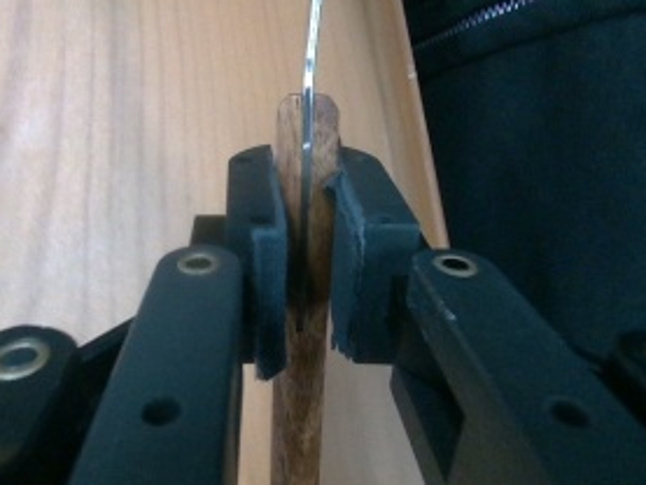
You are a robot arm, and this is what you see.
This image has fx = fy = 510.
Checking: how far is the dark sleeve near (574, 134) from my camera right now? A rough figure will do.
17 centimeters.
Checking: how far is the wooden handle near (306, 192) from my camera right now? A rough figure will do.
9 centimeters.
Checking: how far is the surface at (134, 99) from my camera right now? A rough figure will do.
16 centimeters.
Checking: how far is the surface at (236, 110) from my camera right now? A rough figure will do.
16 centimeters.
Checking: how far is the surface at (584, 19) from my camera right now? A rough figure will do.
16 centimeters.
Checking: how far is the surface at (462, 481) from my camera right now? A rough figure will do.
7 centimeters.
